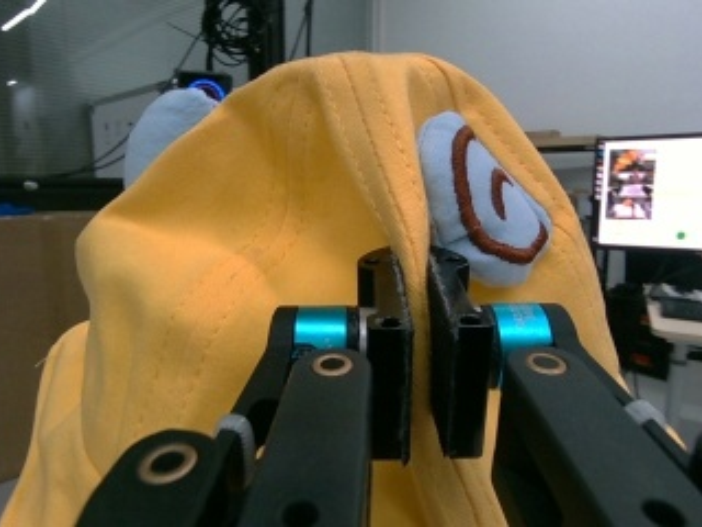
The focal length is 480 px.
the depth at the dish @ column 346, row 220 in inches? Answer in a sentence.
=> No dish in view, so I can't say.
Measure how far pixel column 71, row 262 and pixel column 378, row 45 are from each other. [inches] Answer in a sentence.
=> Going straight from pixel column 71, row 262 to pixel column 378, row 45 covers 112.2 inches.
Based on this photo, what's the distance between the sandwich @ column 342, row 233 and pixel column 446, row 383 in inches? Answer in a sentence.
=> This image doesn't seem to have a sandwich in it.
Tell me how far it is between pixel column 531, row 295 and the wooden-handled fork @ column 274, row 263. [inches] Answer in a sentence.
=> I can't tell, because I don't see any wooden-handled fork.
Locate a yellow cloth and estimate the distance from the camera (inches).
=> column 257, row 253, 6.0 inches
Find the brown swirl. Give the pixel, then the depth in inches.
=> column 483, row 198, 5.1 inches
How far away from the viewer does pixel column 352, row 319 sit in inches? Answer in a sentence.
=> Pixel column 352, row 319 appears at a camera distance of 3.4 inches.
